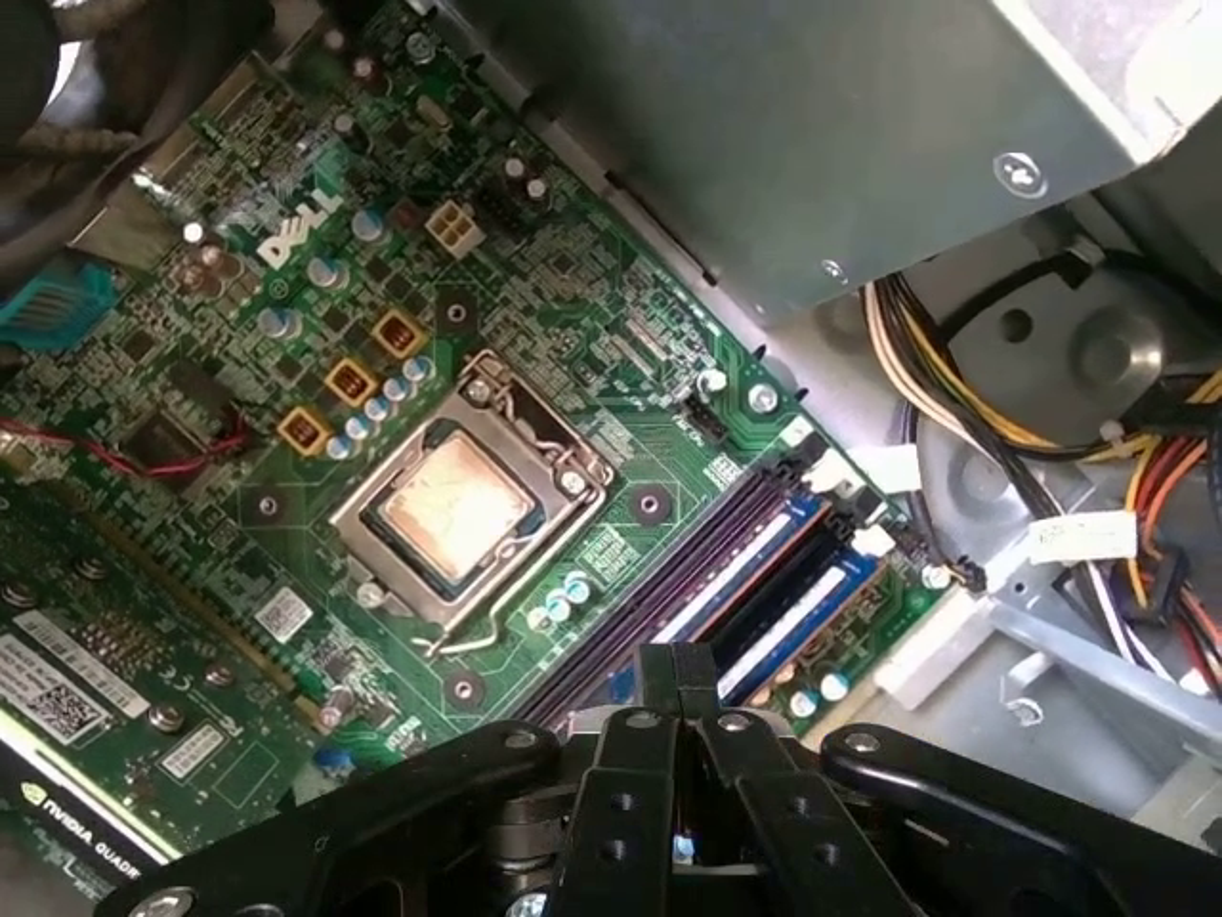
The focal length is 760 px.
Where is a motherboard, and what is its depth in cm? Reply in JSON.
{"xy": [375, 476], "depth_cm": 20.6}
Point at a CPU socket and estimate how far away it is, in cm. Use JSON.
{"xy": [493, 482], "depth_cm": 20.6}
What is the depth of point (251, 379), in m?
0.206
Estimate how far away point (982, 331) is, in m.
0.222
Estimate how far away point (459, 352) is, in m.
0.207
